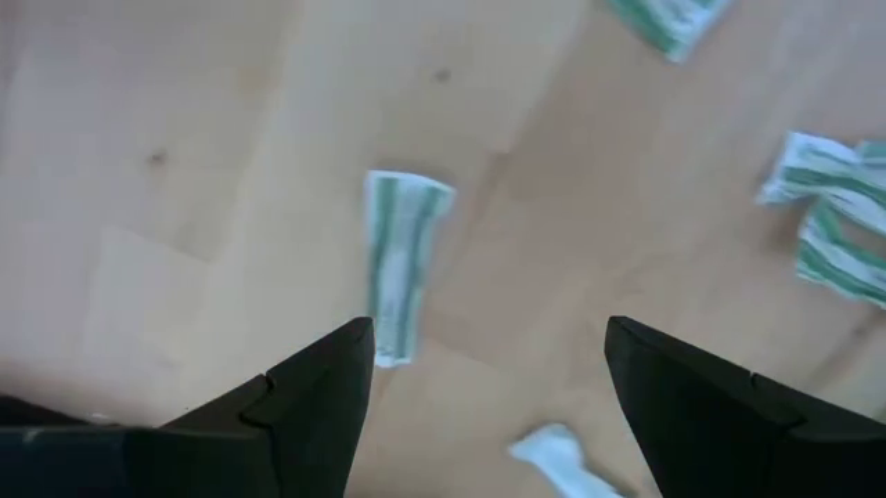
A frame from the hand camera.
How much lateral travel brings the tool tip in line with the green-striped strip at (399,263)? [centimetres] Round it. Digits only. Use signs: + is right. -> -3
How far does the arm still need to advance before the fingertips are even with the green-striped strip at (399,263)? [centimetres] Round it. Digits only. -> 8
